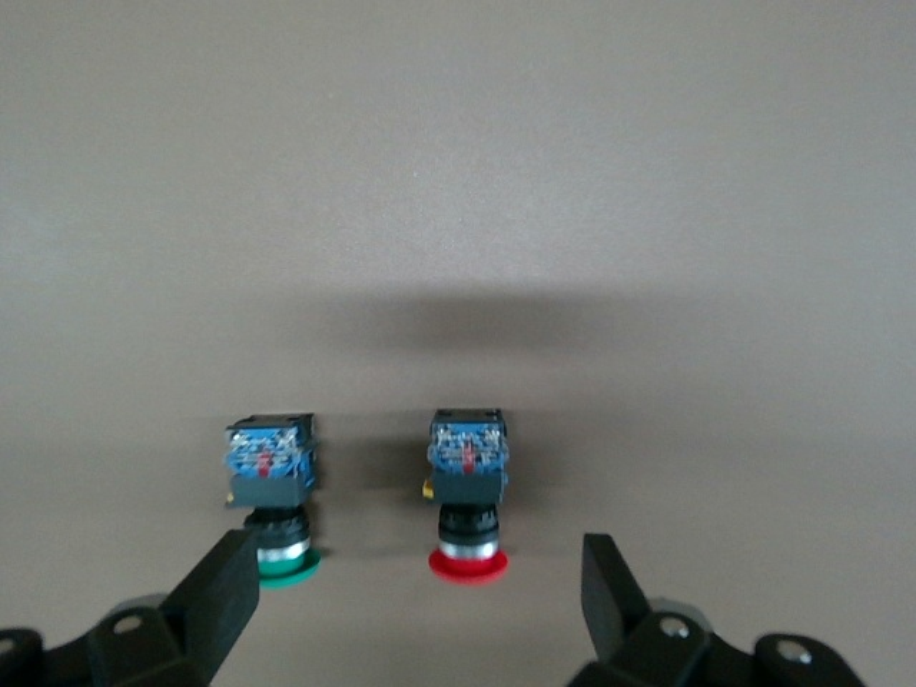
The photo places the green button at 274,495 at a depth of 25.7 cm.
The red cap at 470,563 is at a depth of 26.2 cm.
The planar move that aligns the end effector with the red cap at 470,563 is 1.6 cm to the right and 5.4 cm down.
In the left-right direction, the green button at 274,495 is displaced from the claw by 7.6 cm to the left.
